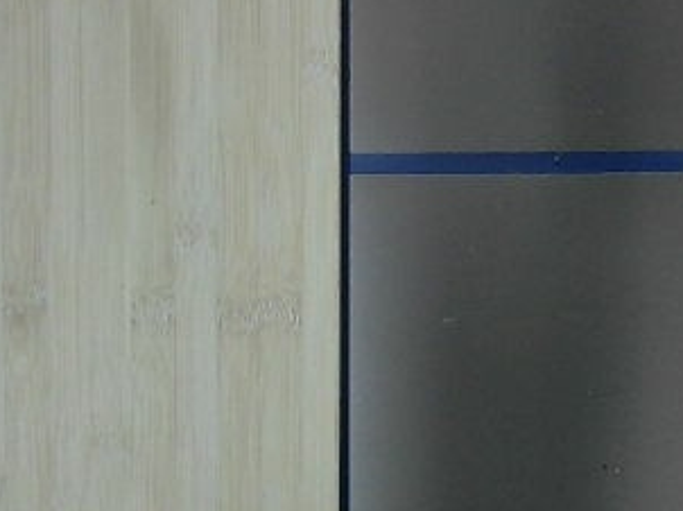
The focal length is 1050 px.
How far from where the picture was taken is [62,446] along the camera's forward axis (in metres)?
0.495

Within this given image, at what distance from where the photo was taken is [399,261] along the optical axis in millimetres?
487

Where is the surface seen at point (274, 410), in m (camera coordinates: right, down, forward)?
(-0.030, 0.071, 0.489)

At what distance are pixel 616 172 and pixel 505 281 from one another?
72 mm

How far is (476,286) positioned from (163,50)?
0.177 metres

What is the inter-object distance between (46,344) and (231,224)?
100 mm

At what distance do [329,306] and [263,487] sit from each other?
90 millimetres

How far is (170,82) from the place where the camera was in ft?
1.547

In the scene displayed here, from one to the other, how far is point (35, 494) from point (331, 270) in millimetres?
170

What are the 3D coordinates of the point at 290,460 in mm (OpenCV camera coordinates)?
(-23, 94, 492)

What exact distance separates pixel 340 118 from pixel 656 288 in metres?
0.167

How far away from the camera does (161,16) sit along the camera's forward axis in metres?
0.469

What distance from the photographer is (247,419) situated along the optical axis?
490 millimetres

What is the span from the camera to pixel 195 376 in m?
0.488

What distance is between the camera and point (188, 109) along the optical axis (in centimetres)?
47.3

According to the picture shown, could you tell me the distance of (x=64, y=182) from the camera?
0.479m

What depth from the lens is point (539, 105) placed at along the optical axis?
474 mm

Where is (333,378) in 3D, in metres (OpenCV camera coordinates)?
(-0.003, 0.056, 0.486)
